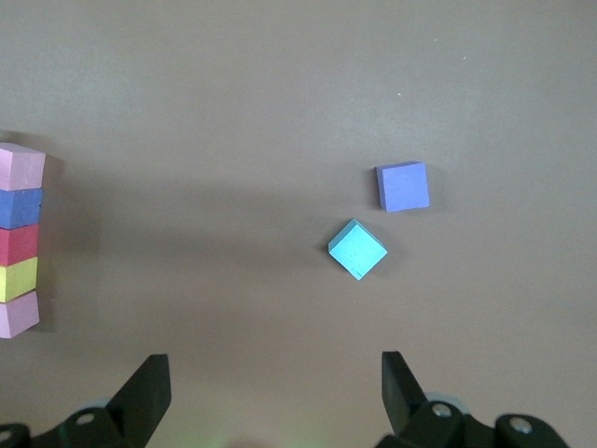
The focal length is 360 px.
What's the actual width across the light blue block at (355, 247) in mm? Roughly is fine. Format: JSON
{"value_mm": 70}
Give me the depth of the light blue block at (355, 247). [mm] Roughly is fine. Format: JSON
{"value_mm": 517}
What's the z-distance of the light pink block at (20, 313) from the camera in mm? Roughly is fine. Format: JSON
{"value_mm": 592}
